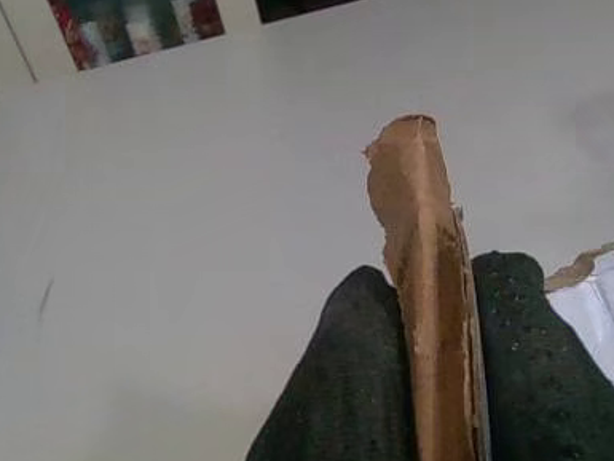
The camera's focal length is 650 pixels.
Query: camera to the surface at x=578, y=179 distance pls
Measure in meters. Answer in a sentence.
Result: That's 0.279 meters.
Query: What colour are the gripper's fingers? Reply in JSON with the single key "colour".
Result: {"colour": "black"}
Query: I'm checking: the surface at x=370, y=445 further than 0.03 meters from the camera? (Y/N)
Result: Y
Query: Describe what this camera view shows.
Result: Two dark gripper fingers reach in from the bottom of the view, with a torn, folded piece of brown material that looks like cardboard between them. Behind them is a plain pale surface, with something white with a ragged brown edge at the right. Parts of darker, colourful rectangles show along the top.
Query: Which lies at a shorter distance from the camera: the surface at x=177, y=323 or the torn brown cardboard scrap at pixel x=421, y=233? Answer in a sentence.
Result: The nearer one is the torn brown cardboard scrap at pixel x=421, y=233.
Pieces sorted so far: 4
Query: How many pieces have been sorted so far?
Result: So far, 4 pieces have been sorted.
